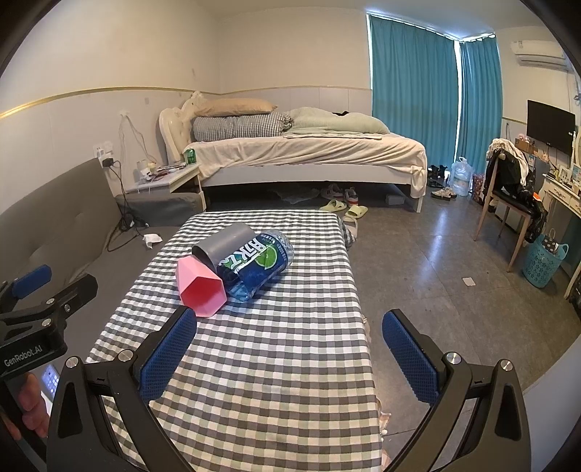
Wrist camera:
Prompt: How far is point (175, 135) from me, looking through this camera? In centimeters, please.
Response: 151.6 cm.

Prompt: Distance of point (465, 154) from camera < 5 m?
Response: Yes.

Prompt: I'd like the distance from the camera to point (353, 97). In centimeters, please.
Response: 250.4 cm.

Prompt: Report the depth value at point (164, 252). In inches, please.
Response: 17.3 in.

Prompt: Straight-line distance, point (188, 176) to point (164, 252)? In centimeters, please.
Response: 115.6 cm.

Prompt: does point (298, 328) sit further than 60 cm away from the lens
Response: No.

